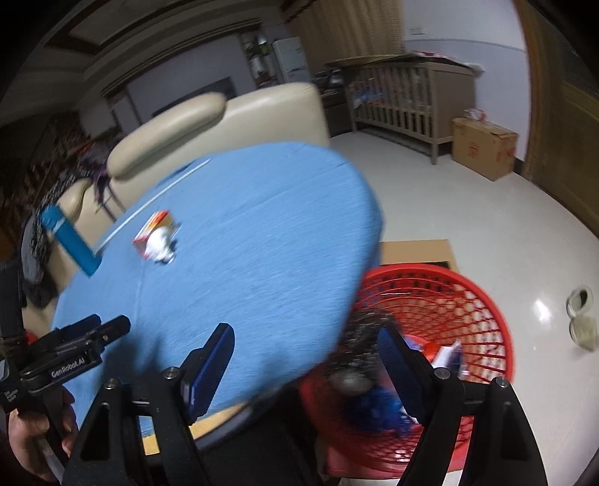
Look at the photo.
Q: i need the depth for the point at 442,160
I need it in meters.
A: 1.52 m
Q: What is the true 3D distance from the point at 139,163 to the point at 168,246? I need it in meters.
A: 0.61 m
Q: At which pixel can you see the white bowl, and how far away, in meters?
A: can't see any white bowl
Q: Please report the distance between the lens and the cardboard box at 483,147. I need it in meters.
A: 1.13 m
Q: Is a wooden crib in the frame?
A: yes
